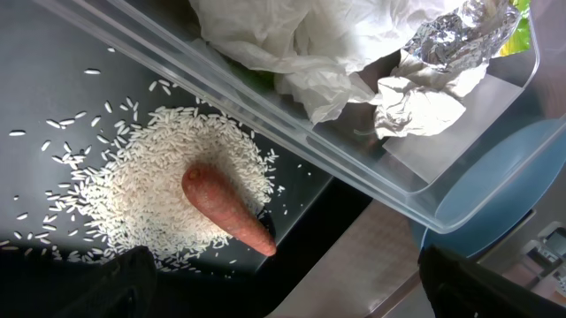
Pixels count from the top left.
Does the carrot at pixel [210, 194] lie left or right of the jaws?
Left
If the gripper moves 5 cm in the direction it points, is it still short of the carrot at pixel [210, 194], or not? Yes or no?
Yes
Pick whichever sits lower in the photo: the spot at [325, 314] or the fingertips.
The spot at [325, 314]
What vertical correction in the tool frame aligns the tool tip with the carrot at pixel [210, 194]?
Down by 2.8 cm
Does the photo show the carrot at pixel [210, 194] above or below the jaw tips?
Above
